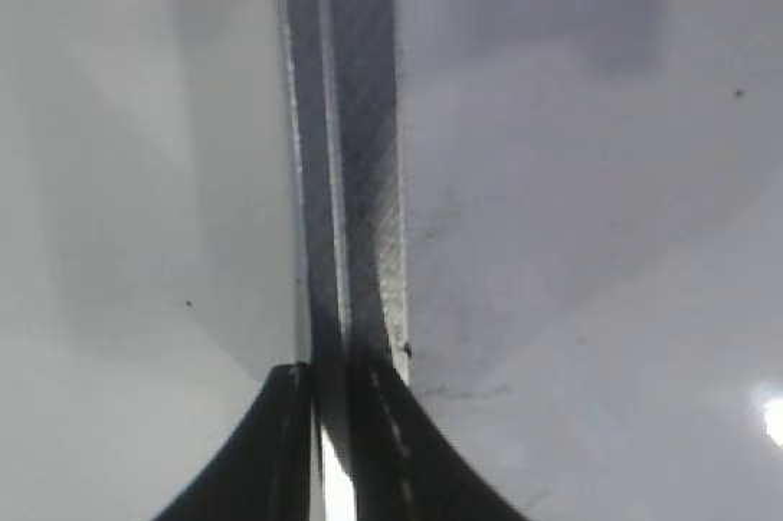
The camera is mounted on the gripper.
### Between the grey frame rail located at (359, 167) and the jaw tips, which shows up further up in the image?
The grey frame rail located at (359, 167).

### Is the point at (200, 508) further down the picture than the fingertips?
Yes.

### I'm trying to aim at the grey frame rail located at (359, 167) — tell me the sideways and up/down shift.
Right: 0 centimeters, then up: 5 centimeters.

